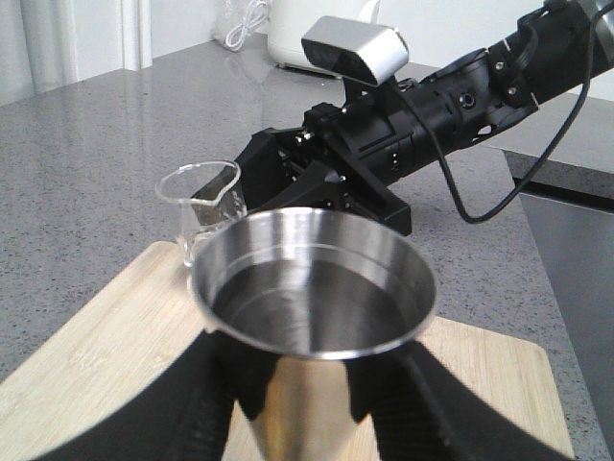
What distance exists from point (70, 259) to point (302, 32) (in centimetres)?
72.2

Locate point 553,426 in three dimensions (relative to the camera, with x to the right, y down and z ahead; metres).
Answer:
(0.132, 0.116, 0.257)

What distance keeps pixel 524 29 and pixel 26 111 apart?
21.52 inches

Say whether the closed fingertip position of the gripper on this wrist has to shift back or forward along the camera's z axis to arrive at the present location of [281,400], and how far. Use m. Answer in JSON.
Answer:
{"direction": "back", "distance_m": 0.033}

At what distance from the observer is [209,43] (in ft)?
3.600

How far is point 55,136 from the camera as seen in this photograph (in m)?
0.527

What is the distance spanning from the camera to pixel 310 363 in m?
0.074

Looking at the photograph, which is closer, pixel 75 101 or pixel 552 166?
pixel 75 101

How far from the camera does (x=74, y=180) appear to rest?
0.450 meters

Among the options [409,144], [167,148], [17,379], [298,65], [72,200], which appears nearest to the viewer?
[17,379]

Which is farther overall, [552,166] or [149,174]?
[552,166]

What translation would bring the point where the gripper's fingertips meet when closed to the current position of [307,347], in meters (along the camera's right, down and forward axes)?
(0.000, -0.001, -0.003)

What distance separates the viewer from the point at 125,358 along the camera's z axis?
0.834 ft

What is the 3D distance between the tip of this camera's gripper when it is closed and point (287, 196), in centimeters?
16.2

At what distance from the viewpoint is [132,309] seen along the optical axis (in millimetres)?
287

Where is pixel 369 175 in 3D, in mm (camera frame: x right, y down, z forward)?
(36, -21, 277)

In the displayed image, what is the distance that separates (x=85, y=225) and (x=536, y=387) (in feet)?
1.133

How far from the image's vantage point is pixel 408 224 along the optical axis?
268 mm

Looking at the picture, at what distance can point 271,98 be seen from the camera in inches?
31.14

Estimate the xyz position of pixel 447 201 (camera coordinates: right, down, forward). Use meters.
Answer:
(0.159, -0.011, 0.538)

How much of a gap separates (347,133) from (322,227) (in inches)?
7.81

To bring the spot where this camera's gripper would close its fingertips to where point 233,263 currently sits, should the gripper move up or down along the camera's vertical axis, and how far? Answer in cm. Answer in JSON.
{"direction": "up", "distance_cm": 2.1}

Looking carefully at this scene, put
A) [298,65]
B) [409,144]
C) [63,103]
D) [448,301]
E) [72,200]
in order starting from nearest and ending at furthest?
[409,144] → [448,301] → [72,200] → [63,103] → [298,65]

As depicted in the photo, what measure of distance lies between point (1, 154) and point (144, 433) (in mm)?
502

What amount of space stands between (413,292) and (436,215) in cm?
41.5

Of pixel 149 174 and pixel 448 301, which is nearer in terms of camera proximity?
pixel 448 301

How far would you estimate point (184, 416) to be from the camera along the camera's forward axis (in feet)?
0.231
